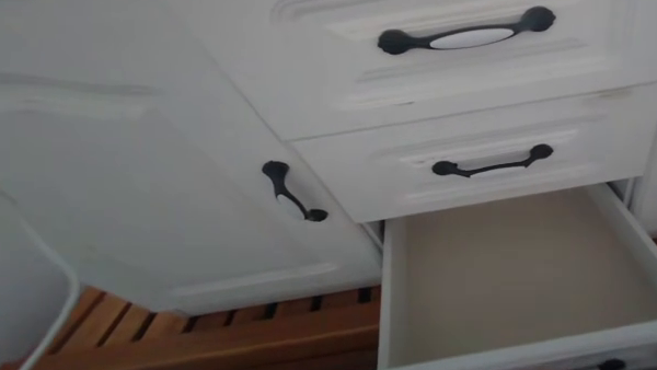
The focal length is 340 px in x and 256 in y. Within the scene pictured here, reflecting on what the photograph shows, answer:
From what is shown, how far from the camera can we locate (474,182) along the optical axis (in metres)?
0.41

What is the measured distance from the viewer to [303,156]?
39.7cm

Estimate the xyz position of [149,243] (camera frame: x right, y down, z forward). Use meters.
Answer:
(-0.216, 0.086, 0.609)

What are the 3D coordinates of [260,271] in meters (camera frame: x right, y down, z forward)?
(-0.085, 0.158, 0.645)

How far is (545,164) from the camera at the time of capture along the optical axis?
1.188 ft

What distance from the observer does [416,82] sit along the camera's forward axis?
0.27 m

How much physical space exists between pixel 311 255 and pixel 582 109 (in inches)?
18.18

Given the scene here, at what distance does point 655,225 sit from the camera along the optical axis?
0.48m

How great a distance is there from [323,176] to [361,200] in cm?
7.5

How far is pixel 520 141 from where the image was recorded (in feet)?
1.09

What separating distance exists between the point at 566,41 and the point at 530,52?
0.108 ft

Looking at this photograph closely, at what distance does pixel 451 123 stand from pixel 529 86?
0.297 ft

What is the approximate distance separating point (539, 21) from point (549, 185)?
0.30m

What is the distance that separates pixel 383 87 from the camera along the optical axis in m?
0.28

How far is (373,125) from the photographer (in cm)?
33.2

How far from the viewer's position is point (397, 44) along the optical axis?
23.1 centimetres

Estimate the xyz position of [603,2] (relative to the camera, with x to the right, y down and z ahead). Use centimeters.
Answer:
(19.2, -17.1, 17.0)

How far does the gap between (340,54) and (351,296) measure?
0.66 m
